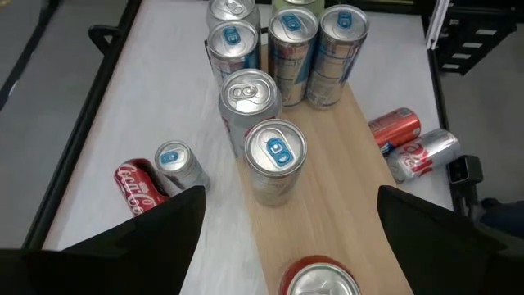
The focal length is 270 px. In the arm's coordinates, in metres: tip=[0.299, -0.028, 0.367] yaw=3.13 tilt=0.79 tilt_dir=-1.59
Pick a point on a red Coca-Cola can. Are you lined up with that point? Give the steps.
Red Coca-Cola can: pixel (395, 127)
Going straight down, the gripper lands at: (271, 247)
Gap right in the picture ≈ 0.229 m
Gap up in the picture ≈ 0.211 m
Picture right, in the arm's axes = (cos(yaw), sin(yaw)) = (cos(3.13), sin(3.13)) = (-1.000, 0.012)
Picture up, in the arm's axes = (-sin(yaw), cos(yaw)) = (-0.012, -1.000)
Move = gap right × picture right + gap up × picture up = 0.229 × (-1.000, 0.012) + 0.211 × (-0.012, -1.000) = (-0.232, -0.208) m
Target = tip + move = (0.299, -0.028) + (-0.232, -0.208) = (0.067, -0.236) m
Length of the move = √((-0.232)² + (-0.208)²) = 0.312 m
Lined up (within 0.02 m)? 0.312 ≥ 0.02, so no
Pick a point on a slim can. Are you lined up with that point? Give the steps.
Slim can: pixel (293, 23)
Going straight down, the gripper lands at: (271, 247)
Gap right in the picture ≈ 0.021 m
Gap up in the picture ≈ 0.208 m
Picture right, in the arm's axes = (cos(yaw), sin(yaw)) = (cos(3.13), sin(3.13)) = (-1.000, 0.012)
Picture up, in the arm's axes = (-sin(yaw), cos(yaw)) = (-0.012, -1.000)
Move = gap right × picture right + gap up × picture up = 0.021 × (-1.000, 0.012) + 0.208 × (-0.012, -1.000) = (-0.023, -0.208) m
Target = tip + move = (0.299, -0.028) + (-0.023, -0.208) = (0.276, -0.236) m
Length of the move = √((-0.023)² + (-0.208)²) = 0.209 m
Lined up (within 0.02 m)? 0.209 ≥ 0.02, so no
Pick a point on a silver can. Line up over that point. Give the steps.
Silver can: pixel (345, 24)
Going straight down, the gripper lands at: (271, 247)
Gap right in the picture ≈ 0.075 m
Gap up in the picture ≈ 0.207 m
Picture right, in the arm's axes = (cos(yaw), sin(yaw)) = (cos(3.13), sin(3.13)) = (-1.000, 0.012)
Picture up, in the arm's axes = (-sin(yaw), cos(yaw)) = (-0.012, -1.000)
Move = gap right × picture right + gap up × picture up = 0.075 × (-1.000, 0.012) + 0.207 × (-0.012, -1.000) = (-0.077, -0.206) m
Target = tip + move = (0.299, -0.028) + (-0.077, -0.206) = (0.222, -0.234) m
Length of the move = √((-0.077)² + (-0.206)²) = 0.220 m
Lined up already (within 0.02 m)? 0.220 ≥ 0.02, so no
